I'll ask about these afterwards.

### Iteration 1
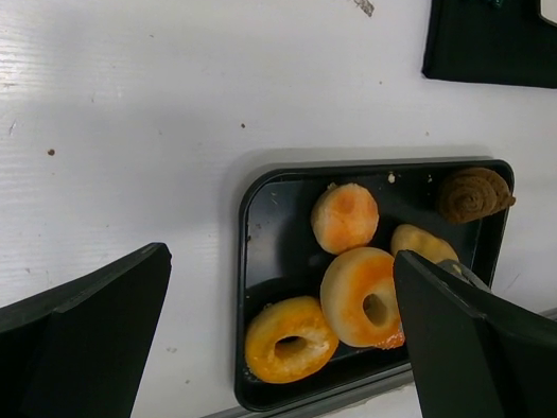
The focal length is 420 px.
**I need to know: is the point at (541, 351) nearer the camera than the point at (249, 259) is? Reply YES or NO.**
YES


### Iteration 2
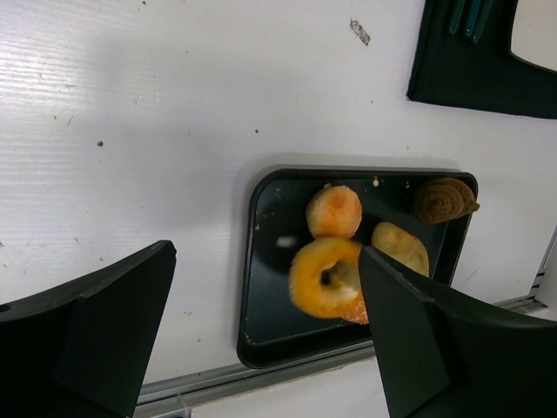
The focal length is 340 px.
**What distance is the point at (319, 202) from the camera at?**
35.9 centimeters

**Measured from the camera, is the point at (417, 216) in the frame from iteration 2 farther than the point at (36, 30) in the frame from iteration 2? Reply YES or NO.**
YES

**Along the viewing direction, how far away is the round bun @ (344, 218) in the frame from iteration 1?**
36.0 centimeters

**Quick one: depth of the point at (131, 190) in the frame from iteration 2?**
29.3 centimeters

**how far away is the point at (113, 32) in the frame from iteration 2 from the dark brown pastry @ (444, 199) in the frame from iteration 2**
37.6 centimeters

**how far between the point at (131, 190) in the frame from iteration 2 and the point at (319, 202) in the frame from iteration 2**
18.2 centimeters

